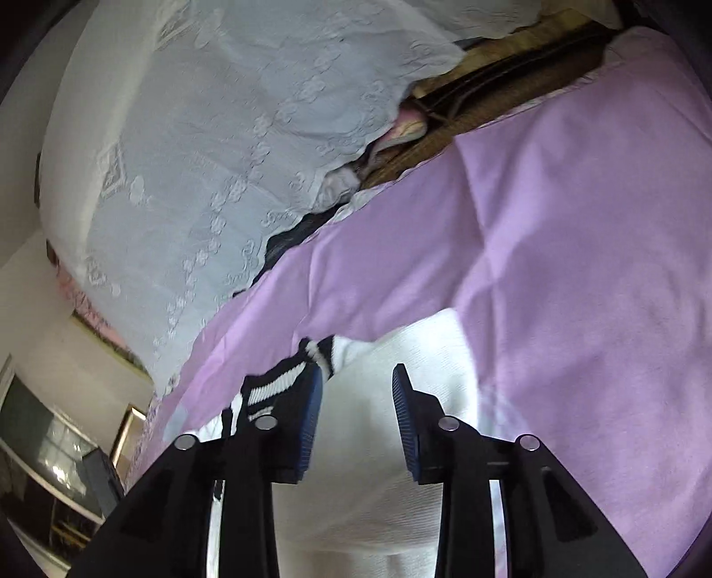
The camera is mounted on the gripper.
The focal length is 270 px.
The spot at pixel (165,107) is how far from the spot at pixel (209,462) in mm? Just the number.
678

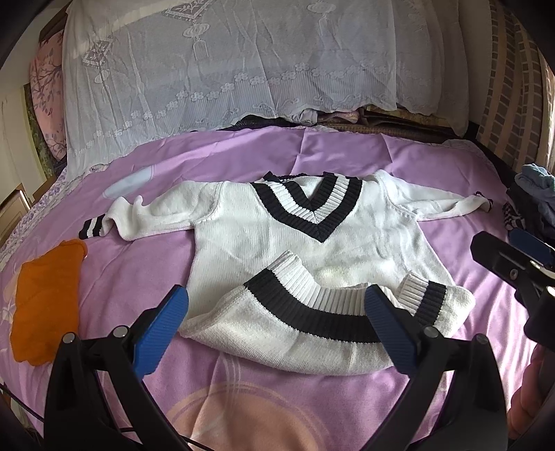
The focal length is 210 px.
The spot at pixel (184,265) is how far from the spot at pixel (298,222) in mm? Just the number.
172

